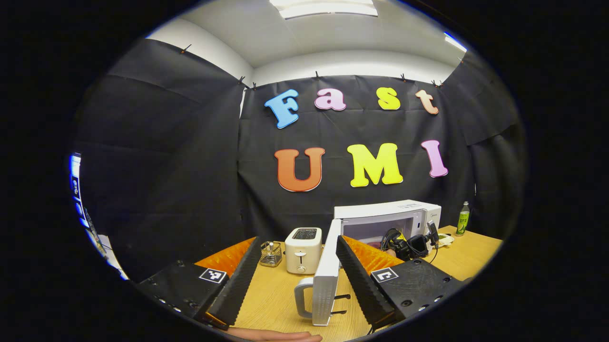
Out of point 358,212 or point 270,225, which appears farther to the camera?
point 270,225

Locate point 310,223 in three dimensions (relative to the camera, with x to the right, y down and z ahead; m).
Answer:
(0.048, 0.328, 0.823)

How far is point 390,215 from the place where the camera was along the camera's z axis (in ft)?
1.34

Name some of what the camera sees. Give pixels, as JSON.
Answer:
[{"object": "pale wood-grain bench", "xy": [280, 294]}]

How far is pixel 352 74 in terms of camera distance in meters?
0.97

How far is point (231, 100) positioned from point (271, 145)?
475 mm

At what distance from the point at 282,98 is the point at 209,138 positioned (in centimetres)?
62.1

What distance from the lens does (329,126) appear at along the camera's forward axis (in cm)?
92.0

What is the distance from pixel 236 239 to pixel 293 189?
1.670ft

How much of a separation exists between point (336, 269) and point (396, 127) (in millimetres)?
1013

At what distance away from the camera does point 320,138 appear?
914mm

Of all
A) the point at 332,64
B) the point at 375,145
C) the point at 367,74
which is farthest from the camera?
the point at 332,64

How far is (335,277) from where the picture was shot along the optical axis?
0.14 meters

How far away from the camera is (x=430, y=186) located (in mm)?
710

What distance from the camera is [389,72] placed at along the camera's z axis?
0.93m

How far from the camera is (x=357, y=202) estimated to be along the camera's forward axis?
80.0 cm

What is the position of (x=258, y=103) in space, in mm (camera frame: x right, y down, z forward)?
(-331, -595, 1000)

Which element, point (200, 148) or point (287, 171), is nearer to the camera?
point (200, 148)
